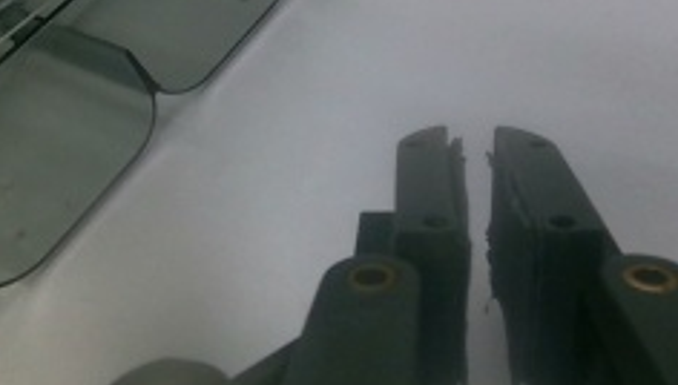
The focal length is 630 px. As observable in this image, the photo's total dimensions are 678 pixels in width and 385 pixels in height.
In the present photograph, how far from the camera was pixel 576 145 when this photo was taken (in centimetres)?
13.4

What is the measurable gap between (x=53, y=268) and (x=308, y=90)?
73mm

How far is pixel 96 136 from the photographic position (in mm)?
167

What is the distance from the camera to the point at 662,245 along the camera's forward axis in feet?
0.384

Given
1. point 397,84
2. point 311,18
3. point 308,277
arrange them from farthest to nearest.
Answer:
point 311,18 > point 397,84 > point 308,277

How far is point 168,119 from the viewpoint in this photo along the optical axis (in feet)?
0.559

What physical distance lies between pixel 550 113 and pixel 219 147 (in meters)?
0.081

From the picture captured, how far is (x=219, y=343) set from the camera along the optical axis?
118 millimetres

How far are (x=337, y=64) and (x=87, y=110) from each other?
6.5 cm

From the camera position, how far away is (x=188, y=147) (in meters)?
0.163

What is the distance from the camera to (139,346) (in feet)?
0.442

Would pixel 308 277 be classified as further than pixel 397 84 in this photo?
No

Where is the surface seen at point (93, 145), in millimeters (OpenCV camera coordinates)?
(-62, -12, 166)

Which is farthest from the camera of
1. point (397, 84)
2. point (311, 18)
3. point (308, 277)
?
point (311, 18)

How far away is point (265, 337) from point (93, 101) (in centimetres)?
8.9

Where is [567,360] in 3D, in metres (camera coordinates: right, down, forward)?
(0.028, 0.021, 0.076)

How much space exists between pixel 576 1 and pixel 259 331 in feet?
0.377

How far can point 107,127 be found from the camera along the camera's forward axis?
16.8cm

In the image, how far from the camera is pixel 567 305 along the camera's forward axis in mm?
74

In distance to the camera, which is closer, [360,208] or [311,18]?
[360,208]

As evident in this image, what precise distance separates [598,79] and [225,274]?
0.318 ft

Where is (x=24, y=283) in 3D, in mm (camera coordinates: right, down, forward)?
(-71, 20, 154)
